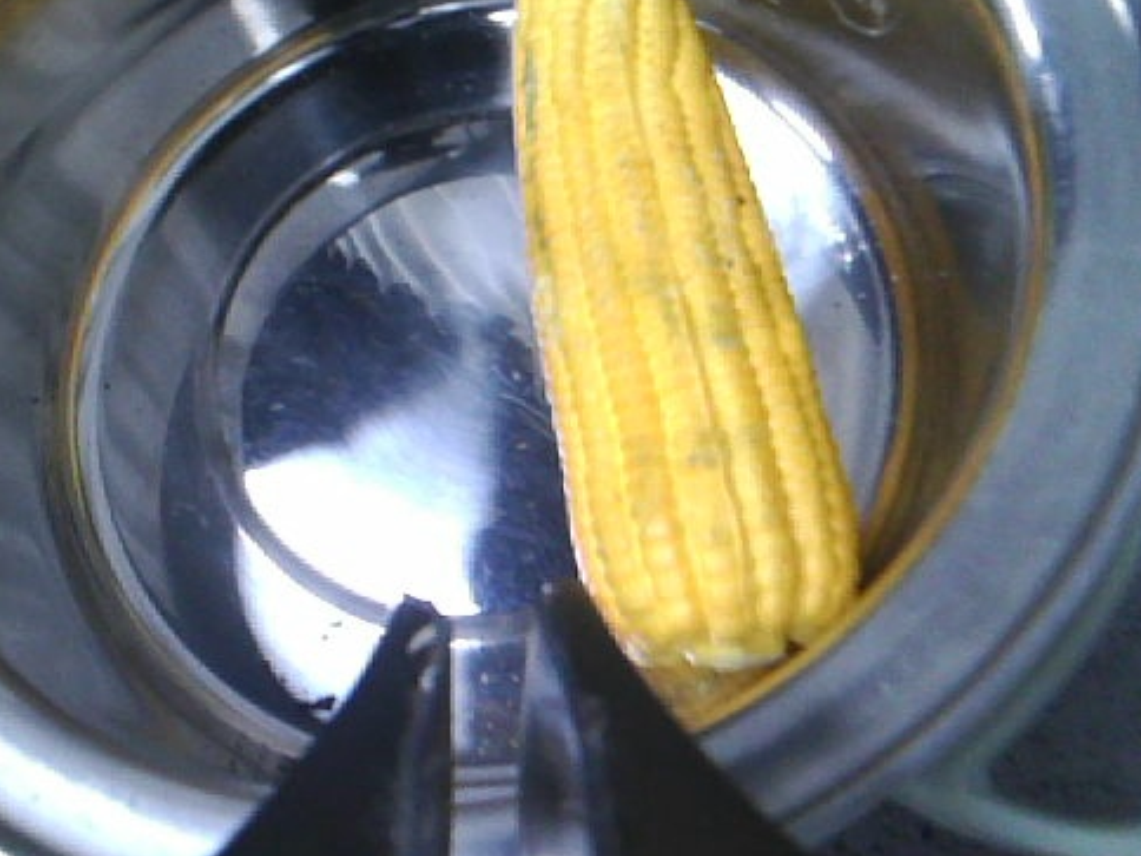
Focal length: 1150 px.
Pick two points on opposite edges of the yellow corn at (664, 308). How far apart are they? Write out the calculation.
Physical span ≈ 4.4 cm
Edge pixels: (540, 344), (784, 274)
Apparent span = √((784 − 540)² + (344 − 274)²) = 254 px
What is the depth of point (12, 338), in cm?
24.9
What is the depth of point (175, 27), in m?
0.26
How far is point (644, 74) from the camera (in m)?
0.22
